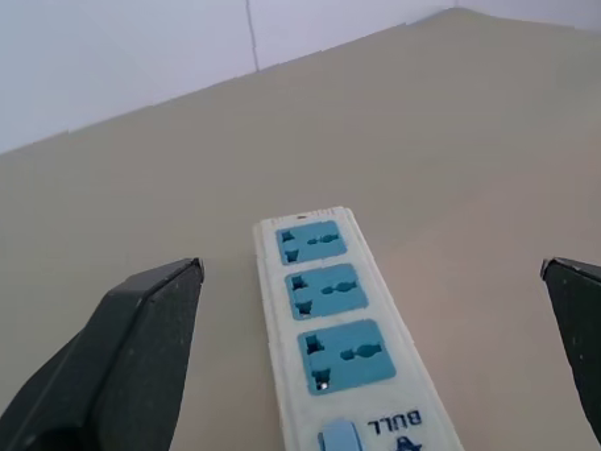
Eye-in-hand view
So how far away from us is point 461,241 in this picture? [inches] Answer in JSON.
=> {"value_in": 12.1}
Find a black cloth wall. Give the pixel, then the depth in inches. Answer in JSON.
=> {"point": null, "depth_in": null}
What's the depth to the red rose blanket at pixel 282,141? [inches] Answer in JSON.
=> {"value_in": null}
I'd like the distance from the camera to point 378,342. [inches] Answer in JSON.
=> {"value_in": 7.9}
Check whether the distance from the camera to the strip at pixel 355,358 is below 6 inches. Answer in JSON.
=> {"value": false}
